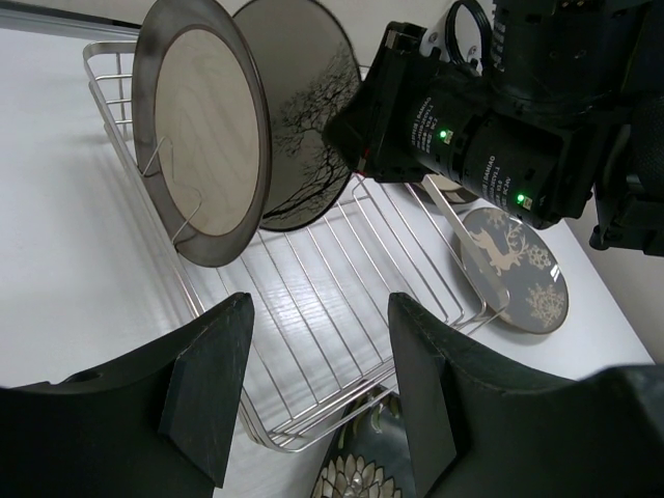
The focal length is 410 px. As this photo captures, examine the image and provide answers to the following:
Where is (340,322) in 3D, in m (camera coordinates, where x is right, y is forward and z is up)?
(0.007, 0.460, -0.076)

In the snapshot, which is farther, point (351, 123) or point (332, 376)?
point (332, 376)

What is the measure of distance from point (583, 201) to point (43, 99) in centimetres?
52.7

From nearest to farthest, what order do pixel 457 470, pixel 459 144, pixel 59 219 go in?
pixel 457 470, pixel 459 144, pixel 59 219

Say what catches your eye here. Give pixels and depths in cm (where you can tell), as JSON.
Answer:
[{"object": "cream branch-pattern plate", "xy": [307, 125], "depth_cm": 33.6}, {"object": "black square flower plate", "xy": [358, 476], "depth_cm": 37.2}, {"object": "grey deer plate", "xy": [514, 271], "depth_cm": 63.3}, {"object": "silver wire dish rack", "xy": [310, 300]}]

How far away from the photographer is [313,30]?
31.9 cm

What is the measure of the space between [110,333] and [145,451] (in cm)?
33.9

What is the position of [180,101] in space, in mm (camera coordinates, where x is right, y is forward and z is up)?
(-138, 360, 137)

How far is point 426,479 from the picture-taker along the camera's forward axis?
3.68 inches

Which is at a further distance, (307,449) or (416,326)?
(307,449)

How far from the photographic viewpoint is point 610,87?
168 millimetres

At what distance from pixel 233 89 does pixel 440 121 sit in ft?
0.512

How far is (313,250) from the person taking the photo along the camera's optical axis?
1.624 ft

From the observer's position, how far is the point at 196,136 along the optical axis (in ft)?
1.149

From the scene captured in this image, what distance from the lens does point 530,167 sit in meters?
0.196

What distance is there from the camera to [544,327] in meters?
0.587

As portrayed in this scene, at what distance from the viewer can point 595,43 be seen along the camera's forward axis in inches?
6.08
